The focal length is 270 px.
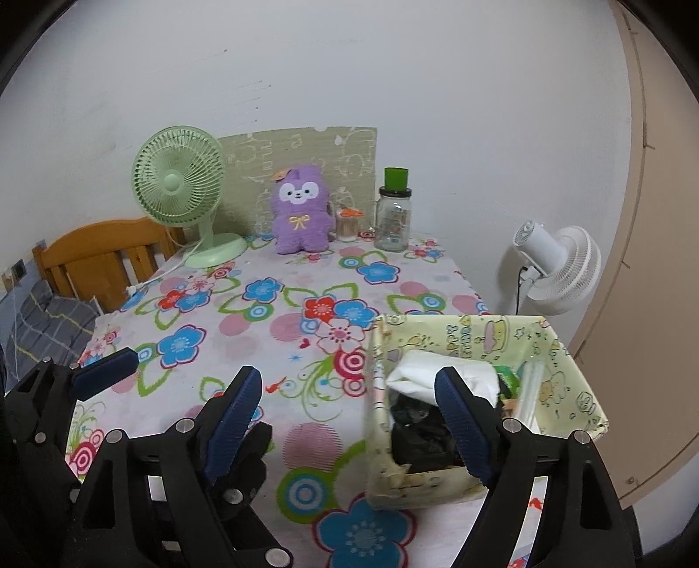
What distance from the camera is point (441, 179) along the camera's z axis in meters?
0.65

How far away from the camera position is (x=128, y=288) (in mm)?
450

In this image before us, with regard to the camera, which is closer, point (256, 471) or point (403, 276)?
point (256, 471)

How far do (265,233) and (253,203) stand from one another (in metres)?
0.09

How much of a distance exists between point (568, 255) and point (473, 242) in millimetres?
305

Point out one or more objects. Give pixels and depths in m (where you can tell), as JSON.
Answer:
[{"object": "white folded cloth", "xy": [420, 372], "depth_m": 0.196}, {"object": "patterned board", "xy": [306, 149], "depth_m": 0.597}, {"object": "green desk fan", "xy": [179, 184], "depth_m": 0.406}, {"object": "fabric storage box", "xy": [564, 376], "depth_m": 0.188}, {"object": "glass jar", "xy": [394, 219]}]

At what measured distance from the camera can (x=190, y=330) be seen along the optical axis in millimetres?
373

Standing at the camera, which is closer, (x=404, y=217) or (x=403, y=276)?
(x=403, y=276)

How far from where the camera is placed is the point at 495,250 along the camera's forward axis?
0.77m

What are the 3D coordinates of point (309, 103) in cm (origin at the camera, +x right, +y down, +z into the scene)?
(-9.4, -48.1, 52.7)

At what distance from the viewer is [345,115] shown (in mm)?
551

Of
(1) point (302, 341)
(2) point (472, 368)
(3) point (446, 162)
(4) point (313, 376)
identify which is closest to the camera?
(2) point (472, 368)

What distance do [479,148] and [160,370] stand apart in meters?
0.86

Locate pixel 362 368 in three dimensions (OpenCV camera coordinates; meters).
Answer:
(0.019, 0.084, 0.322)

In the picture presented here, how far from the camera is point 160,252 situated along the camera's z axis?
0.70 m

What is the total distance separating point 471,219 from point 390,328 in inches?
24.61

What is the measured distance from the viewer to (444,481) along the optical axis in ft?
0.39

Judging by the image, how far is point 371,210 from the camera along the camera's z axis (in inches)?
27.38
